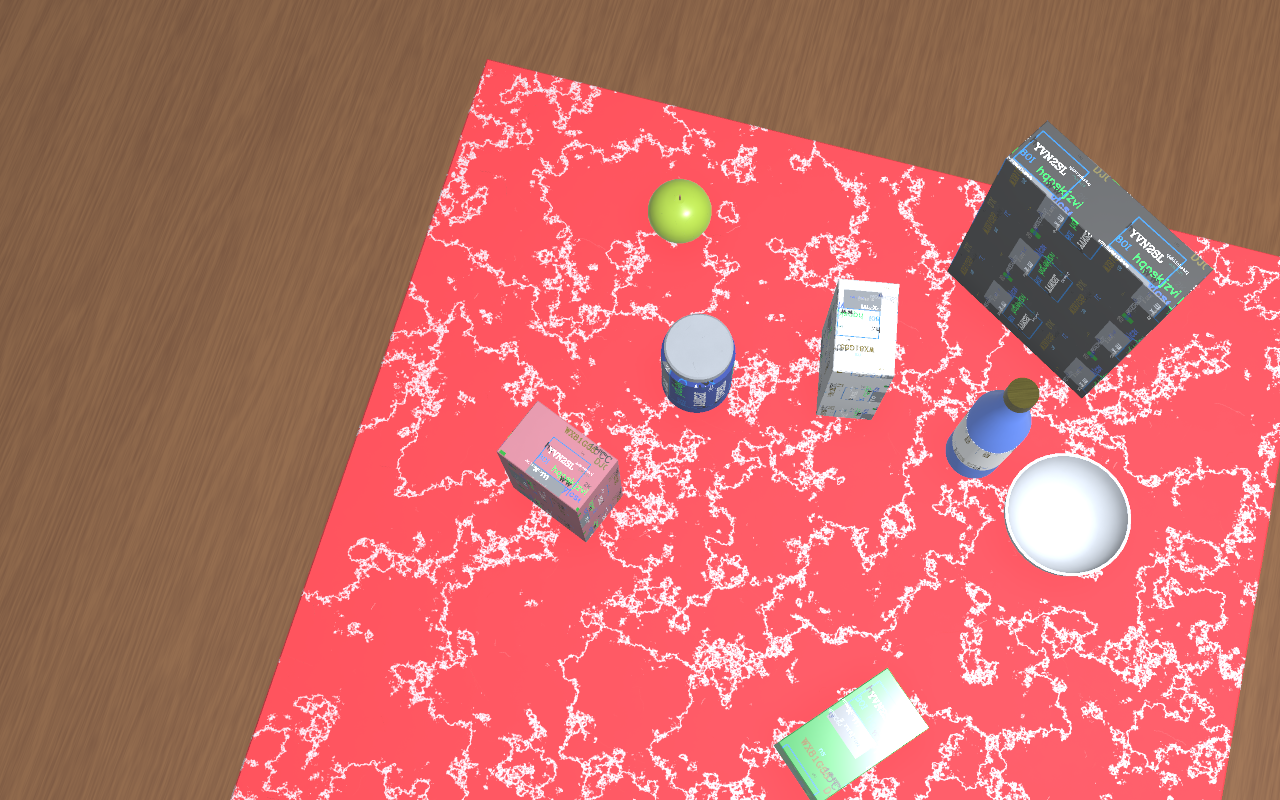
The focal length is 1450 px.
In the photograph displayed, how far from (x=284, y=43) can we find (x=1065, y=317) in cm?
180.5

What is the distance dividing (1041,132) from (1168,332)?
0.373m

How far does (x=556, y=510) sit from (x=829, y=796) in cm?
39.2

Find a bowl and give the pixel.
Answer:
[1067,515]

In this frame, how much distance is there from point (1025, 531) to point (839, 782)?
0.342 m

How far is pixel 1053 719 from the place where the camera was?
1498mm

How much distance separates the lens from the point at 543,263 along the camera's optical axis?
1.644 meters

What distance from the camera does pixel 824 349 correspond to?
5.102ft

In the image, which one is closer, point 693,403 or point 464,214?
point 693,403

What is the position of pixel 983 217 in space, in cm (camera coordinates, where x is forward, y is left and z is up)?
(146.9, -34.8, 18.5)

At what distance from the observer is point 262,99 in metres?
2.741

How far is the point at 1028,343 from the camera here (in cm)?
159.7

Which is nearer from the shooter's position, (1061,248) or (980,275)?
(1061,248)

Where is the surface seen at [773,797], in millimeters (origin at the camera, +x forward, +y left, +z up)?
(1482, -136, -406)

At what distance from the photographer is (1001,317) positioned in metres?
1.605

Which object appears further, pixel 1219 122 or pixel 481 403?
pixel 1219 122

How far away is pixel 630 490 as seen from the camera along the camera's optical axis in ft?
5.155

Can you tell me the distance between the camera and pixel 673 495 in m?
1.569
